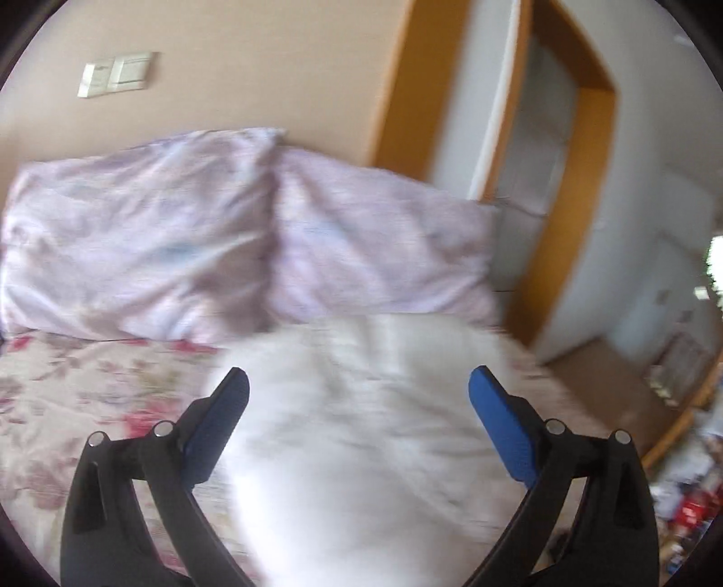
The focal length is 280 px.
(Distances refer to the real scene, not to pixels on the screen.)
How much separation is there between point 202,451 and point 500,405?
99mm

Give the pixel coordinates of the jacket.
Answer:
[362,429]

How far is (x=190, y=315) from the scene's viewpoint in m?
0.361

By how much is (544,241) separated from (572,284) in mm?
315

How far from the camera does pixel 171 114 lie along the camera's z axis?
35.2 cm

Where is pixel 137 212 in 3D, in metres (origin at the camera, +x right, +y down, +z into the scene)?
(-0.350, -0.129, 0.316)

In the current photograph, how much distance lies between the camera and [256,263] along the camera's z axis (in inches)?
17.05

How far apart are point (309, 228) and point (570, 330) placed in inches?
85.81

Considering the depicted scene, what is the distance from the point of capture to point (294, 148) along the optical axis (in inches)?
17.70

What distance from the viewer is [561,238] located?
1.276 m

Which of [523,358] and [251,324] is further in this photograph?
[523,358]

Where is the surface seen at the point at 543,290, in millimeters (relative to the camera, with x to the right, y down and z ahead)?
(1107, -27, 1412)

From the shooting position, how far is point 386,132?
0.533 meters

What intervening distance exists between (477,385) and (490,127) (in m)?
0.789

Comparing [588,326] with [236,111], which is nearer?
[236,111]

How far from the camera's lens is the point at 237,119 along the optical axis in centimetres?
41.5

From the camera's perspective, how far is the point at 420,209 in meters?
0.527

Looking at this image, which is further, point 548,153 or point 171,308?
point 548,153
